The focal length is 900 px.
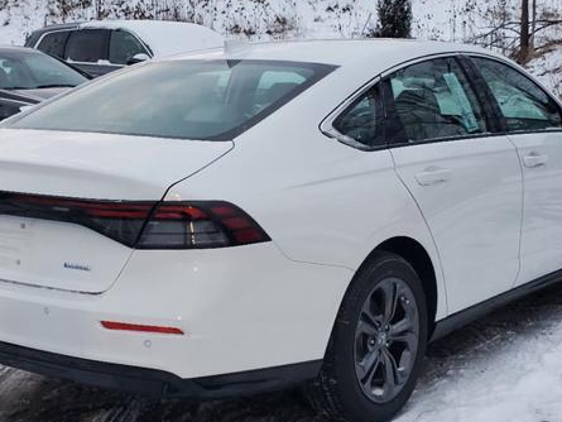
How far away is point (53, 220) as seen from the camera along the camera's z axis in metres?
3.05

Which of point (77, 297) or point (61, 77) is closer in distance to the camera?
point (77, 297)

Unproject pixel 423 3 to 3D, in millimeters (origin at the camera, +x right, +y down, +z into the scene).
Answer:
(5489, -7993, 34815)

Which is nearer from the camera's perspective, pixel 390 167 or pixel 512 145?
pixel 390 167

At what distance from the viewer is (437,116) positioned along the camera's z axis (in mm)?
4134

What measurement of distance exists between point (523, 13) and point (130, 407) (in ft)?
59.4

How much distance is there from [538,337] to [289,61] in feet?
6.66

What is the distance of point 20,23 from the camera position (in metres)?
34.5

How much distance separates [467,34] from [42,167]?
24836 millimetres

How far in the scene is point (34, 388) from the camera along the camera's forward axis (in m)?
4.10

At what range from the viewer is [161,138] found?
3.34 metres

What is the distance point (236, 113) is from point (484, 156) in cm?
135

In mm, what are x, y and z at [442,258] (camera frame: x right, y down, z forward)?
(699, 205, 3893)

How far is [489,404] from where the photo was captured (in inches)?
150

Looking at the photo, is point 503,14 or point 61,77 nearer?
point 61,77

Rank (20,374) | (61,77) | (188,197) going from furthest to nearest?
(61,77)
(20,374)
(188,197)

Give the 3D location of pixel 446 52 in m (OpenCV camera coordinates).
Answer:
(0.81, -0.77, 4.40)

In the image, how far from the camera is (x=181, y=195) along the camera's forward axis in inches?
115

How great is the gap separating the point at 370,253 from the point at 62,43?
11142mm

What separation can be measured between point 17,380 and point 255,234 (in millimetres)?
1810

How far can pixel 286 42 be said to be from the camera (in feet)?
14.2

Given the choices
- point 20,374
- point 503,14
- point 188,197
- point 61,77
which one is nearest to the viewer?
point 188,197

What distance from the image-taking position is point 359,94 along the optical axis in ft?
12.2
